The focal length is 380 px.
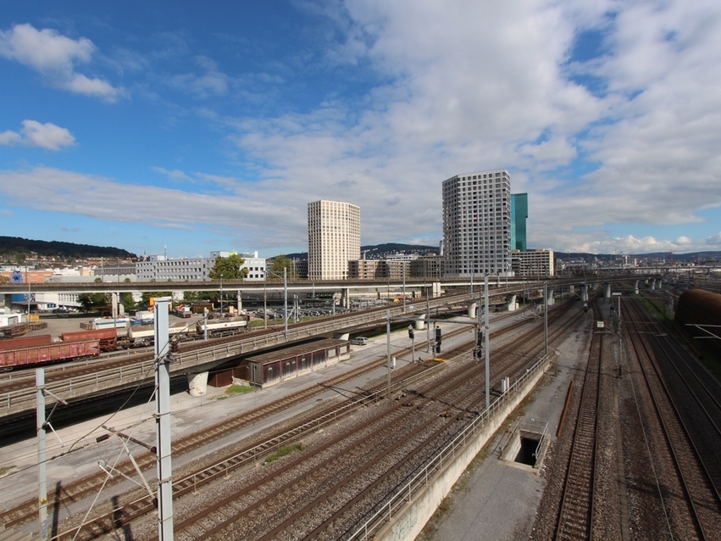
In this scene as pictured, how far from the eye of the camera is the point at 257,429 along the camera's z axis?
2044 centimetres

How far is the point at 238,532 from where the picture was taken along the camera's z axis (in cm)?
1228

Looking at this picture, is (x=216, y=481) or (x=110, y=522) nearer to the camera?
(x=110, y=522)

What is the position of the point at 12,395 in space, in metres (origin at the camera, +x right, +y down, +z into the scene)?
(-16.62, 6.01, 18.32)

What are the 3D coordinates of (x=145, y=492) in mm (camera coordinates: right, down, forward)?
(-8429, 8711, 14981)

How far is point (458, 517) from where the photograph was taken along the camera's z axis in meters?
13.5

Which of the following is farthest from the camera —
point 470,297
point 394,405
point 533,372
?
point 470,297

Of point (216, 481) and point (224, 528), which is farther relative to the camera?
point (216, 481)

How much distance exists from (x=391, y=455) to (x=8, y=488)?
51.4 ft

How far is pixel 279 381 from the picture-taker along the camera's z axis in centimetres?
2964

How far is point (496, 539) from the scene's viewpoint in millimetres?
12321

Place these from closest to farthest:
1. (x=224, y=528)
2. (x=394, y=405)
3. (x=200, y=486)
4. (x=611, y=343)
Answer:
(x=224, y=528)
(x=200, y=486)
(x=394, y=405)
(x=611, y=343)

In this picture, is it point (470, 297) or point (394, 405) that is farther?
point (470, 297)

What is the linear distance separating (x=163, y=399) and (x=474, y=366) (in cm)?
3132

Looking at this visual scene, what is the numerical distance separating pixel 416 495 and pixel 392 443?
563cm

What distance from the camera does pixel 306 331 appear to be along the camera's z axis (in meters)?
36.8

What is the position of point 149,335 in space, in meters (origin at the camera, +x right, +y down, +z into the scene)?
(-24.98, 7.78, 45.33)

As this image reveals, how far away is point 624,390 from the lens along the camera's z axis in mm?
27025

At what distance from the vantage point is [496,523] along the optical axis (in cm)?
1306

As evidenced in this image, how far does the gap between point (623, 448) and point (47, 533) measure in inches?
881

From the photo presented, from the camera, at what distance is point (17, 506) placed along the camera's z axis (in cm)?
1393

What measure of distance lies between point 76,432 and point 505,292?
68908mm

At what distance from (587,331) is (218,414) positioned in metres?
52.1
